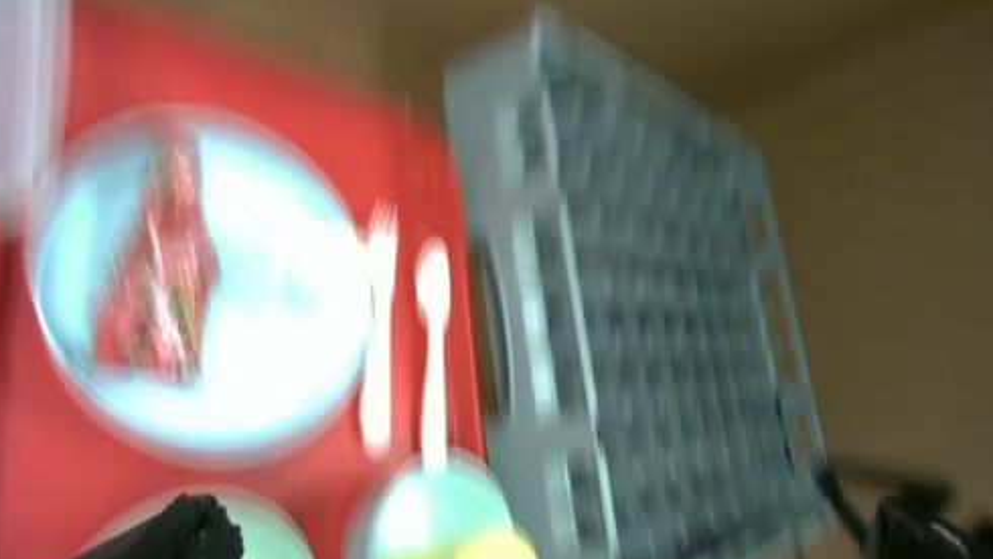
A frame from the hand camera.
If a grasp were aimed at the exact centre of this view, on which side of the gripper would the red wrapper be, left or right?
1: left
2: right
Answer: 1
If the robot turns its camera a little to the left, does the red wrapper move toward the middle of the view?
1: yes
2: no
Answer: 1
